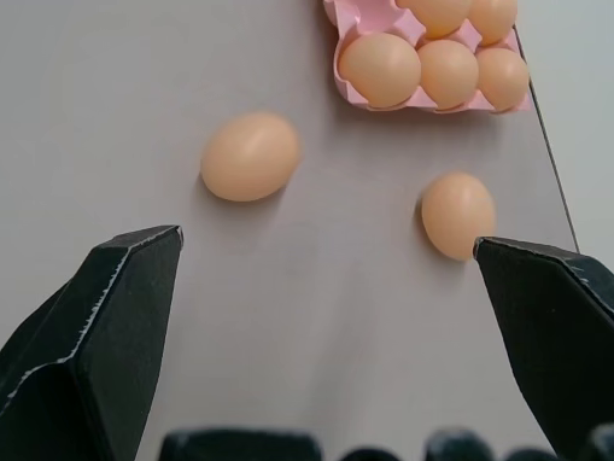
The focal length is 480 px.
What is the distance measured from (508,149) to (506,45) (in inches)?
2.60

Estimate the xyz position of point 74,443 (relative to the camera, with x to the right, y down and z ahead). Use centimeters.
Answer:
(-3.0, 2.8, 6.2)

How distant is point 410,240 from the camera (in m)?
0.254

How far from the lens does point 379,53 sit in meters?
0.240

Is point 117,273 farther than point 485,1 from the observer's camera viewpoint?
No

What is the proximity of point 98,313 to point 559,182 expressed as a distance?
338mm

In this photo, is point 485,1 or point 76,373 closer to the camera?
point 76,373

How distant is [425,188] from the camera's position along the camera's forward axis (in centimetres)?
27.3

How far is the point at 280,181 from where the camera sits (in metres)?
0.210

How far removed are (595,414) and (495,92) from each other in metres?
0.245

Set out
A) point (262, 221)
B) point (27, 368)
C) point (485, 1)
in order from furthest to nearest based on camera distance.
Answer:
1. point (485, 1)
2. point (262, 221)
3. point (27, 368)

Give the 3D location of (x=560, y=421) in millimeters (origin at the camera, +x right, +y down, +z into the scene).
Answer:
(40, 30, 76)

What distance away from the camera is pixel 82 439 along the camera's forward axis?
63 mm

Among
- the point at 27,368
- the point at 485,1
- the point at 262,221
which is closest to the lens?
the point at 27,368

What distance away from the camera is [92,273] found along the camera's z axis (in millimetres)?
68

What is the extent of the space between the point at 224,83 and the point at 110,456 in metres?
0.201

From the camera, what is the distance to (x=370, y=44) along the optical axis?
243mm

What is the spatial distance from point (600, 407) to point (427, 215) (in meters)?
0.190

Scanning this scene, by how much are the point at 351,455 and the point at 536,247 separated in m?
0.050

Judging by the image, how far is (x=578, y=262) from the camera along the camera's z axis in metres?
0.072

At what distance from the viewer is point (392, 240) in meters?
0.249

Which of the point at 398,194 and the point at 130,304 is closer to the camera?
the point at 130,304

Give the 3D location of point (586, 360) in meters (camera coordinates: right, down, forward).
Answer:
(0.040, 0.019, 0.068)
